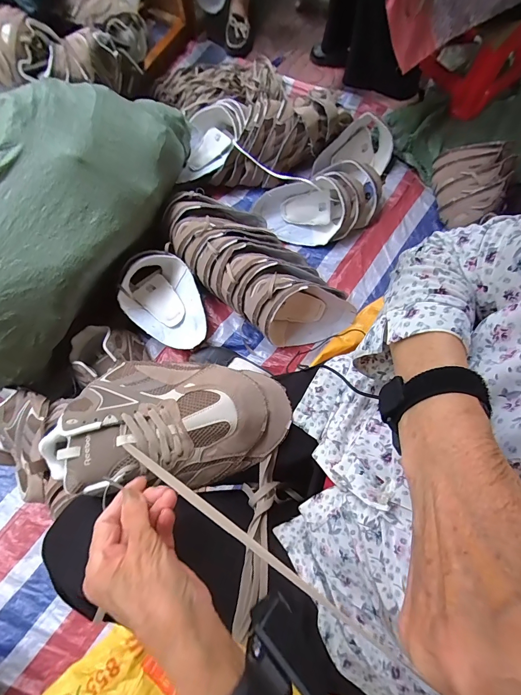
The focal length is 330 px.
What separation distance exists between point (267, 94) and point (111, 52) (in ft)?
1.446

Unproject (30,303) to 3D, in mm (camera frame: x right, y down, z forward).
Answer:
(-436, -84, 632)

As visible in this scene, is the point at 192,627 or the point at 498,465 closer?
the point at 498,465

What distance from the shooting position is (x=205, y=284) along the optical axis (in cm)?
84.3

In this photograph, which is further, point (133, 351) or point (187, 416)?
point (133, 351)

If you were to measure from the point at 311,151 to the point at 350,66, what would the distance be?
0.772ft

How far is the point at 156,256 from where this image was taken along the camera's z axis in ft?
2.660

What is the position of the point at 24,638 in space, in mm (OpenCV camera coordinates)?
(-485, 599, 686)

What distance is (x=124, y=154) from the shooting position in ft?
2.341

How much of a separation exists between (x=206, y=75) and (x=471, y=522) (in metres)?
1.219

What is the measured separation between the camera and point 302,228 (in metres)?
0.938

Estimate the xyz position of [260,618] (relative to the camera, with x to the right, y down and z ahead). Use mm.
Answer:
(0, 202, 249)

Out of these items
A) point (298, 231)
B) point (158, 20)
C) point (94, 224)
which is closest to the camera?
point (94, 224)

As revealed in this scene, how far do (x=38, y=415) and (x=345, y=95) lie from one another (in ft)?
3.849

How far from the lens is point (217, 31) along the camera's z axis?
111.7cm

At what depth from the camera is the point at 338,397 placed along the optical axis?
39.5 cm

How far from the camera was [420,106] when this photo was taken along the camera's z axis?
3.261 ft

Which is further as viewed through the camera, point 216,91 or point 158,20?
point 158,20

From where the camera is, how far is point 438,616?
13.5 cm

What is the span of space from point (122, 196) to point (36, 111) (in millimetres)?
193

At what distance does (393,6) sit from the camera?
2.425ft

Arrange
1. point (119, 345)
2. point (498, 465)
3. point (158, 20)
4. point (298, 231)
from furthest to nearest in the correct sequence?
point (158, 20), point (298, 231), point (119, 345), point (498, 465)

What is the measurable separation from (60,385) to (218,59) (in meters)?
1.152
